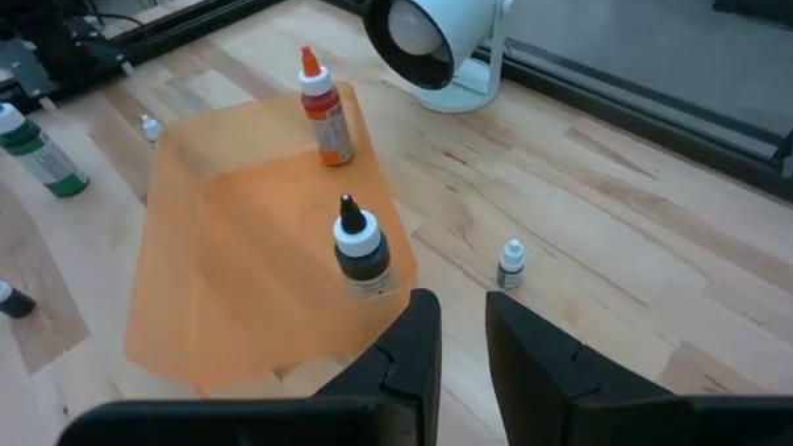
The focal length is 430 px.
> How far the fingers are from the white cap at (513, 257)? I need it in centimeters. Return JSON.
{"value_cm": 21.2}
